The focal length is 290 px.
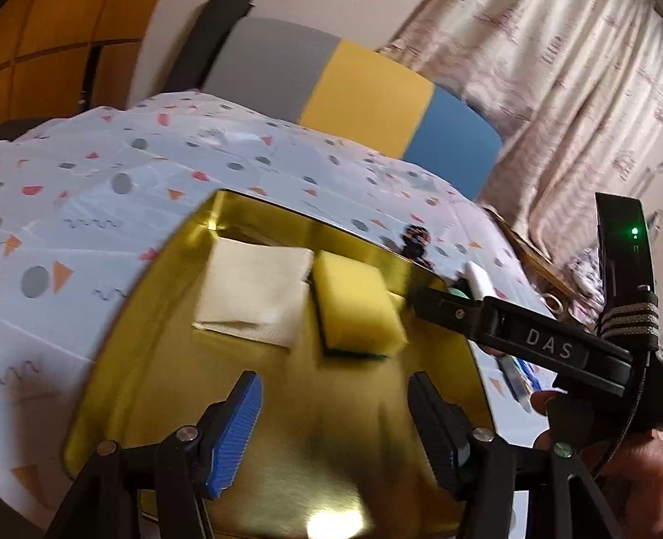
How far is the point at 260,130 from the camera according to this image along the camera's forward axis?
0.57m

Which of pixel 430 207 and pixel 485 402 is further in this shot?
pixel 430 207

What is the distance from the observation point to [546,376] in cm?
41.0

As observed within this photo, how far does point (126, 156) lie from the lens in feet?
1.11

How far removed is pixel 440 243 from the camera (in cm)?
59.0

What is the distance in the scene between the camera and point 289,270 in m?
0.26

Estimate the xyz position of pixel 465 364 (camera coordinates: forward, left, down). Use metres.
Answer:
(0.246, -0.127, 0.087)

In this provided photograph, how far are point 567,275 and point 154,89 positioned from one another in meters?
2.49

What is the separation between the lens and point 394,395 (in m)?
0.24

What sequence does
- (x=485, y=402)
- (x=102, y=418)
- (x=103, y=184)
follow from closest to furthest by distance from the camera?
(x=102, y=418) → (x=485, y=402) → (x=103, y=184)

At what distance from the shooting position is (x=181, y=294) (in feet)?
0.71

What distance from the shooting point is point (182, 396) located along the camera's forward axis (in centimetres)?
15.9

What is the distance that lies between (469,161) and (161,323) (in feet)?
3.80

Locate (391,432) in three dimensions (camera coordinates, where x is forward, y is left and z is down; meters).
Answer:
(0.206, -0.049, 0.130)

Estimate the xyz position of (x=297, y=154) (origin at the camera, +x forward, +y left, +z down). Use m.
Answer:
(0.586, 0.072, -0.244)

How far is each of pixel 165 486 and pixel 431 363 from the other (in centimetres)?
28.7

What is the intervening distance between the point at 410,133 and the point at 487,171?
14.73 inches

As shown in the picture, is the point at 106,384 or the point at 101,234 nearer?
the point at 106,384

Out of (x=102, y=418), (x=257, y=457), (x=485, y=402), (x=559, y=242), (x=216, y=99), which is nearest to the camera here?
(x=102, y=418)

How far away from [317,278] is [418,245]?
0.670 feet

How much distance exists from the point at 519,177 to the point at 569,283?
860 millimetres

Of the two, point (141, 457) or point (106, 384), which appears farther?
point (106, 384)

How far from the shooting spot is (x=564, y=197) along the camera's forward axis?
3.538ft
